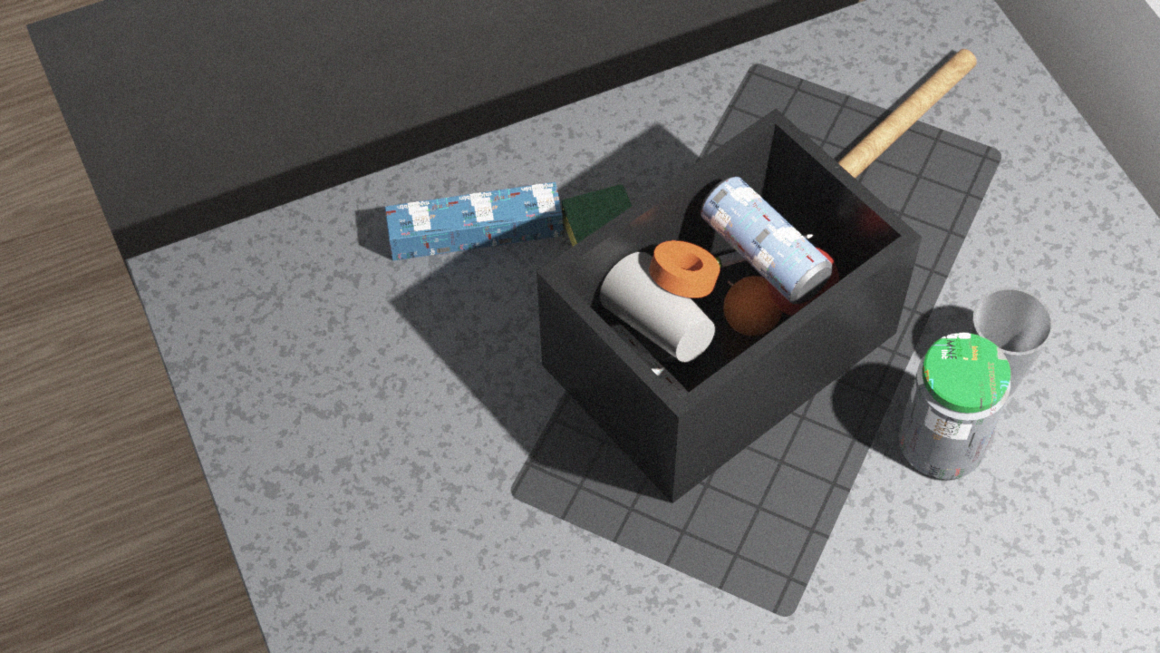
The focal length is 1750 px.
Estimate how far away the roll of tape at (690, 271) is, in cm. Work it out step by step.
True span: about 6.4 cm
Opposite edges: (652, 258), (716, 280)
Span in the image = sqrt((716 - 652)^2 + (280 - 258)^2) = 68 px
Distance = focal length * true span / span in the image = 1750 * 6.4 / 68 = 164.7 cm
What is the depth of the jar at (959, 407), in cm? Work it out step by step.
True span: about 8.2 cm
Opposite edges: (911, 391), (998, 420)
Span in the image = sqrt((998 - 911)^2 + (420 - 391)^2) = 92 px
Distance = focal length * true span / span in the image = 1750 * 8.2 / 92 = 156.0 cm
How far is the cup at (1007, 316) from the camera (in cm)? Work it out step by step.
True span: about 8.3 cm
Opposite edges: (992, 290), (1034, 362)
Span in the image = sqrt((1034 - 992)^2 + (362 - 290)^2) = 83 px
Distance = focal length * true span / span in the image = 1750 * 8.3 / 83 = 175.0 cm
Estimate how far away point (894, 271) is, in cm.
164.5
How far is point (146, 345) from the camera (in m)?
2.648
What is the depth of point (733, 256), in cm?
170.2
